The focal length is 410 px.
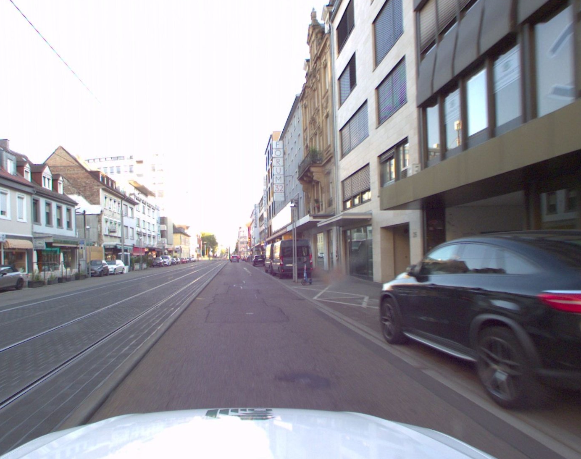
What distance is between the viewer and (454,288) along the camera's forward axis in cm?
526

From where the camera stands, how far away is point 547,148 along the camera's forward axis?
7649 millimetres

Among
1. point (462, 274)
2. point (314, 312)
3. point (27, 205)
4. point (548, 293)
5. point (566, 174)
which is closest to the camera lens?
point (548, 293)

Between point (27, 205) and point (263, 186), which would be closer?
point (27, 205)

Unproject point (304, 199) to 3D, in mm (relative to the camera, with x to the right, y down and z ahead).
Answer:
(972, -2701, 39059)

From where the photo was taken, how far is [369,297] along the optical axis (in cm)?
1402

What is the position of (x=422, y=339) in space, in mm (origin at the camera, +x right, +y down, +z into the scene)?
(1787, 1524, 5936)

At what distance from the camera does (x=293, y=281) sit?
22.8m

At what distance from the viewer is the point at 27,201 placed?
29915 mm

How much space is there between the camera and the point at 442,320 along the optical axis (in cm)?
536

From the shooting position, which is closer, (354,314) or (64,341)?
(64,341)

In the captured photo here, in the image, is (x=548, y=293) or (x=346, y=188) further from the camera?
(x=346, y=188)

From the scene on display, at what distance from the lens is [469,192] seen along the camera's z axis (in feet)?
51.0

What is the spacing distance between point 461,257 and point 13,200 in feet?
105

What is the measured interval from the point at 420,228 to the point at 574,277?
12327mm

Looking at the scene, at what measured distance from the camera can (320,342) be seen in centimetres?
714

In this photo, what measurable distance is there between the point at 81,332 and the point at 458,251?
6.68 meters

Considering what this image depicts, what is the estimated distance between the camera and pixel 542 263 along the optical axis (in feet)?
13.1

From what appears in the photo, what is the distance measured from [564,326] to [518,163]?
18.1ft

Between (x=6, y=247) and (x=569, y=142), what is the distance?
30.8 m

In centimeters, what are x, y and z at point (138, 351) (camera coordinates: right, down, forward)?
(-236, 185, 590)

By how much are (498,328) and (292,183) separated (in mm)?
42534

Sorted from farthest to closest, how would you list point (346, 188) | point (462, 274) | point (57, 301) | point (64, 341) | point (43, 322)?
point (346, 188), point (57, 301), point (43, 322), point (64, 341), point (462, 274)
